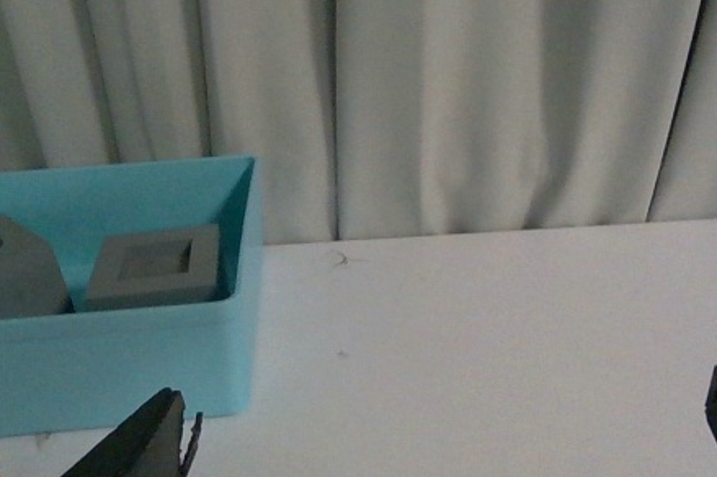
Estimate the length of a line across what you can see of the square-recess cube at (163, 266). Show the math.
True size ~ 8.9 cm
Edges: (92, 273), (217, 262)
Size in the image = sqrt((217 - 92)**2 + (273 - 262)**2) = 125 px
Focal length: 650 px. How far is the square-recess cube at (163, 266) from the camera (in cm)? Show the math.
Distance = focal length * true size / size in the image = 650 * 8.9 / 125 = 46.3 cm
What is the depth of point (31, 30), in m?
0.517
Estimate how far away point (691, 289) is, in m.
0.568
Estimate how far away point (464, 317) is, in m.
0.546
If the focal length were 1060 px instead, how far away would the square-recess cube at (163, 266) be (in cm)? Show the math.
Distance = focal length * true size / size in the image = 1060 * 8.9 / 125 = 75.5 cm
